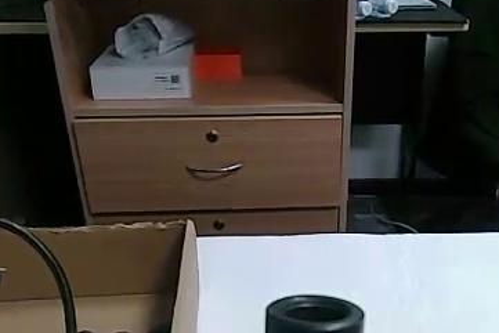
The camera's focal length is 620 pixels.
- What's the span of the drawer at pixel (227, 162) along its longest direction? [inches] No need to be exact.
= 16
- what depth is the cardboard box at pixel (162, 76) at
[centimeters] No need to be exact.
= 99
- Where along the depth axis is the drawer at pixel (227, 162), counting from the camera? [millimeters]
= 992
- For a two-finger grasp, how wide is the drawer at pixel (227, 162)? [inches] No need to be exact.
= 6
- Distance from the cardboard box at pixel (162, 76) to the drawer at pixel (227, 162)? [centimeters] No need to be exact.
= 17
